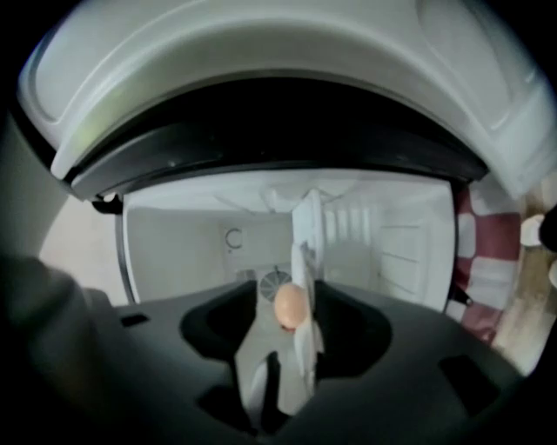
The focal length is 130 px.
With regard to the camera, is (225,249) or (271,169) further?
(225,249)

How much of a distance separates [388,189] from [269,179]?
13.8 cm

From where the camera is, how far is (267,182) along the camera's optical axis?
94 mm

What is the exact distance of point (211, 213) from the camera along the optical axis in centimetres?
19.1

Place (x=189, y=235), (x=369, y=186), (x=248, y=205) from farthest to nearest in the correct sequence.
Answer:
(x=189, y=235) > (x=248, y=205) > (x=369, y=186)

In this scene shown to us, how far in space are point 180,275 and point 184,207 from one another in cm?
10.7

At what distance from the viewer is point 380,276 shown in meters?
0.256

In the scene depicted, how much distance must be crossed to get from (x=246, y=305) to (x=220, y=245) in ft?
0.769

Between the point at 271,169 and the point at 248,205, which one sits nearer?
the point at 271,169

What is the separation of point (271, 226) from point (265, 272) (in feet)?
0.354

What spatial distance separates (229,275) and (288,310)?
212 mm

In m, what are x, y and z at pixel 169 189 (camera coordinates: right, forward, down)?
(-0.093, 0.088, -0.025)

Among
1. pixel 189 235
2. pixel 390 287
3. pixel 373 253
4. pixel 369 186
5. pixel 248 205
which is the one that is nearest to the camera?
pixel 369 186

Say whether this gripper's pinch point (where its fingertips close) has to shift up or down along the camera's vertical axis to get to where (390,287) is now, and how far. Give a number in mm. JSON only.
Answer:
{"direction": "down", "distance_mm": 96}

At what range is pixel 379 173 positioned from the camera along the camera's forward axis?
0.095m

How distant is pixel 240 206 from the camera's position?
0.536 ft

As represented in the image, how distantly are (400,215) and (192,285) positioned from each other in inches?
15.41

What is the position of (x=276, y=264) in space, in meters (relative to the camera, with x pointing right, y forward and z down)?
(-0.011, 0.291, 0.103)

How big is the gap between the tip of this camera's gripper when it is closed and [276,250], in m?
0.187

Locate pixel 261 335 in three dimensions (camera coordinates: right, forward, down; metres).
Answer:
(-0.054, 0.286, 0.314)

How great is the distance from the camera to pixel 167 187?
8.7 centimetres

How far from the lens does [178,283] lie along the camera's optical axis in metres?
0.148

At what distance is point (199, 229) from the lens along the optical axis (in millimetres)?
214

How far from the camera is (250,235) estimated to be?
0.291m

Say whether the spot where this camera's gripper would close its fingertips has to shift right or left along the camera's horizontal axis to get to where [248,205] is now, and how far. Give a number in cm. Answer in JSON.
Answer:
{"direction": "left", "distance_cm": 3.5}

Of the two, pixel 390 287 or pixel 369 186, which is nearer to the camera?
pixel 369 186

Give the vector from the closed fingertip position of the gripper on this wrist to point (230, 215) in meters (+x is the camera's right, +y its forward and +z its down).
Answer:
(-0.091, 0.136, -0.062)
